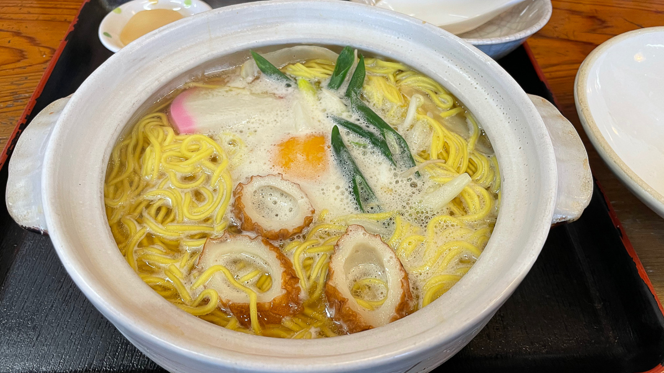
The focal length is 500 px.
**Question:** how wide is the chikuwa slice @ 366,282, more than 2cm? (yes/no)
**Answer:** yes

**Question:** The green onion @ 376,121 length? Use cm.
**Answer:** 5.9cm

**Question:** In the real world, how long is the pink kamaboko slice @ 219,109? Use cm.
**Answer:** 5.7cm

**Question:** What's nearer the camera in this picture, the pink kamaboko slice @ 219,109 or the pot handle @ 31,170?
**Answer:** the pot handle

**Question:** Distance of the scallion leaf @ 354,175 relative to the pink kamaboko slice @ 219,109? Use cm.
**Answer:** 7.6cm

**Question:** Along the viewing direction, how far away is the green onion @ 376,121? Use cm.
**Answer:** 24.9cm

